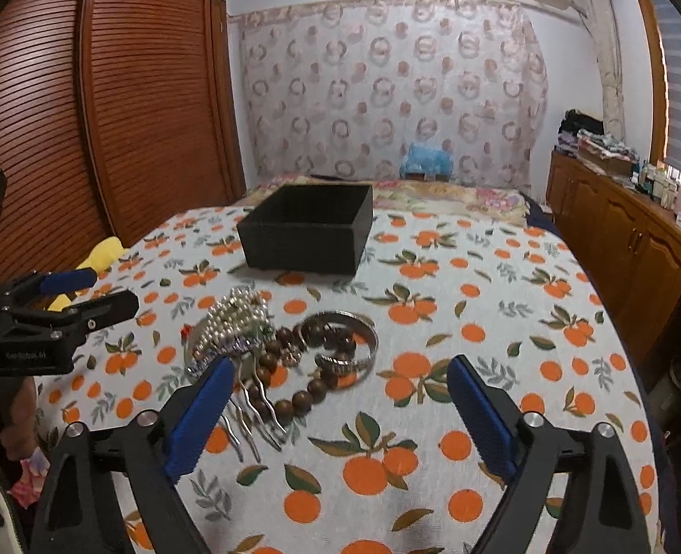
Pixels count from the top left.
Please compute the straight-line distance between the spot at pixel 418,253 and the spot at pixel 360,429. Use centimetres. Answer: 21.9
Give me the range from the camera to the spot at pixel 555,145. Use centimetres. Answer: 155.8
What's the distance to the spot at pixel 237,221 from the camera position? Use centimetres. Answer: 44.5
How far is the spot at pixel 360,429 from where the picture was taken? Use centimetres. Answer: 16.5
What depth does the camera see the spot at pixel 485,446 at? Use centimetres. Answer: 6.9
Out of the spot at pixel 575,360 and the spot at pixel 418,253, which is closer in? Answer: spot at pixel 575,360
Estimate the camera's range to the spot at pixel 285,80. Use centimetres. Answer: 182.0
